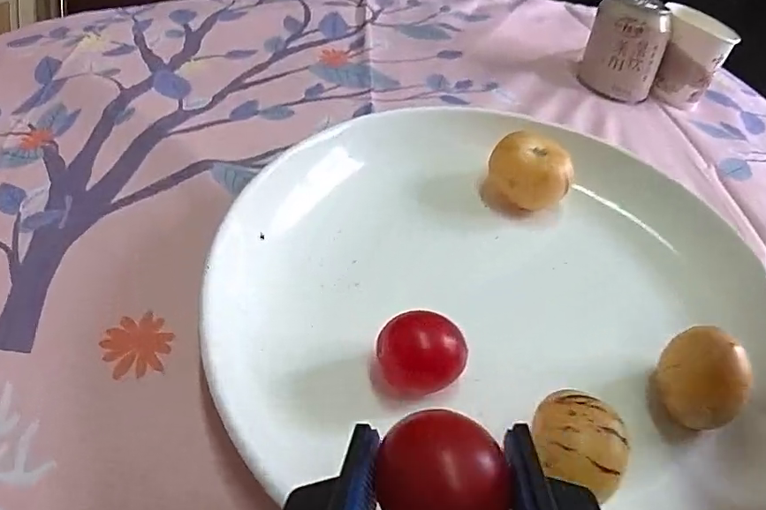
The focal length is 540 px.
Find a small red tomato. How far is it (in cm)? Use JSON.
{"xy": [421, 352], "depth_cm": 18.0}
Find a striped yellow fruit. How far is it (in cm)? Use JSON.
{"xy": [580, 445], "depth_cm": 14.9}
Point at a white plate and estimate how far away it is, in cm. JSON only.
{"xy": [307, 222], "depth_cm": 23.4}
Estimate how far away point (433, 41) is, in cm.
42.9
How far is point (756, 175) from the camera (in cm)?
37.4
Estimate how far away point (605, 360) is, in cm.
22.4
